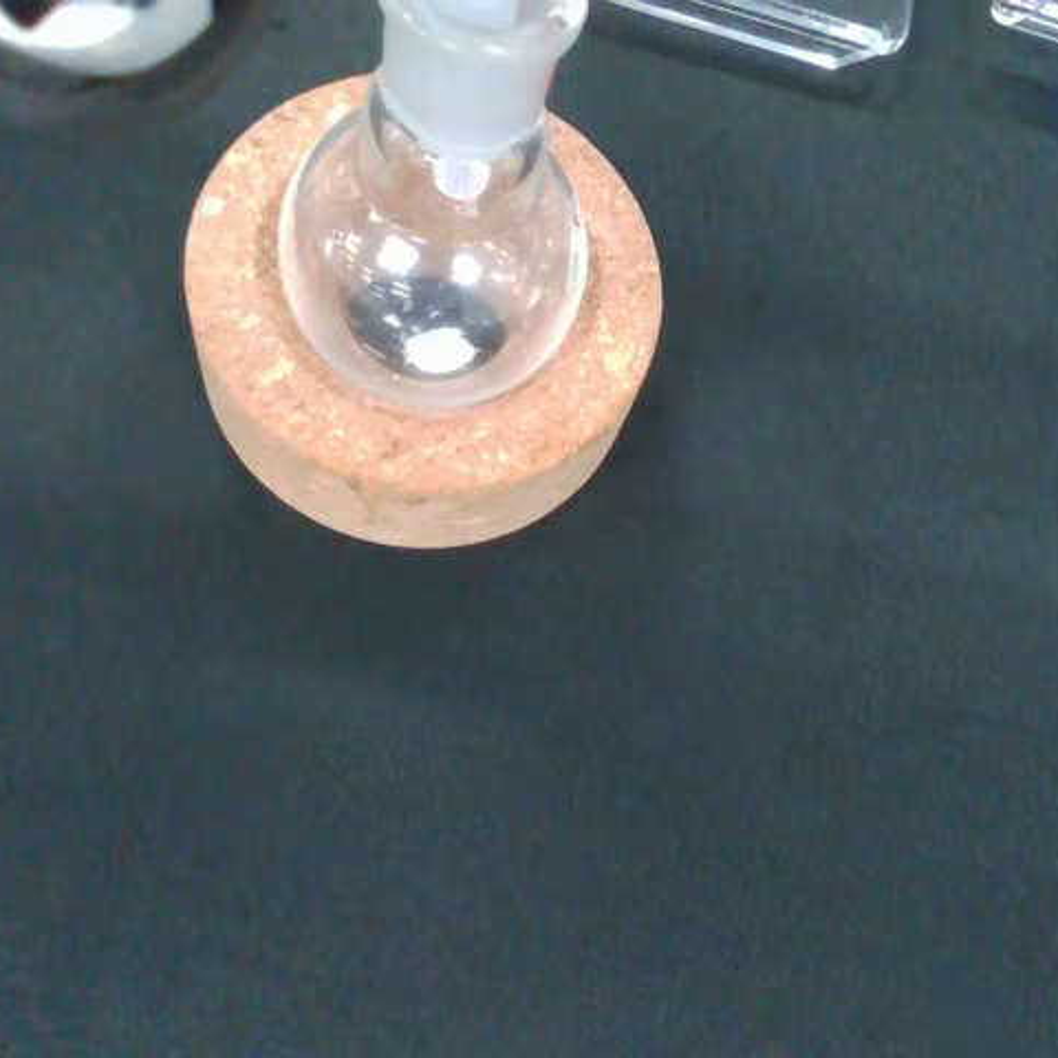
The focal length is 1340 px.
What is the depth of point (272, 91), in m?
0.261
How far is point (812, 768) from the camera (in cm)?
23.6
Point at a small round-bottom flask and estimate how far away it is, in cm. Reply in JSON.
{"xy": [435, 252], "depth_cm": 20.3}
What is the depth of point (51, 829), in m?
0.210
